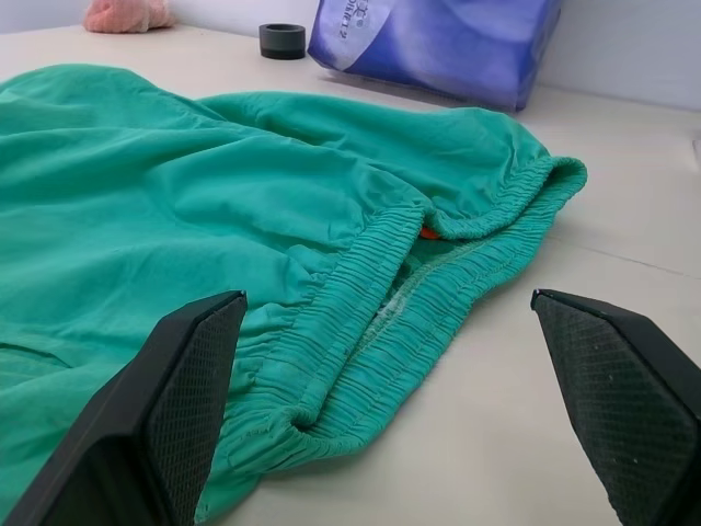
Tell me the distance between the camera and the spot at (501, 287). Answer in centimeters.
20.7

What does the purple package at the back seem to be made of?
It seems to be made of shiny, flexible plastic.

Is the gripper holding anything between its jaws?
No, the jaws are open and nothing is gripped between them.

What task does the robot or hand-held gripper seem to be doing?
It seems to be getting ready to handle a green piece of clothing, perhaps to pick it up or fold it.

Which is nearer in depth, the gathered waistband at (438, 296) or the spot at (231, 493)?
spot at (231, 493)

